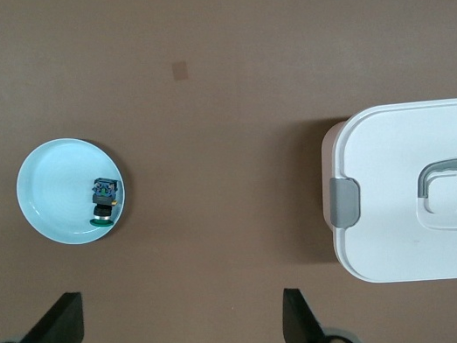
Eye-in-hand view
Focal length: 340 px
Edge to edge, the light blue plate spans 182 millimetres.
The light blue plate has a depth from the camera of 583 millimetres.
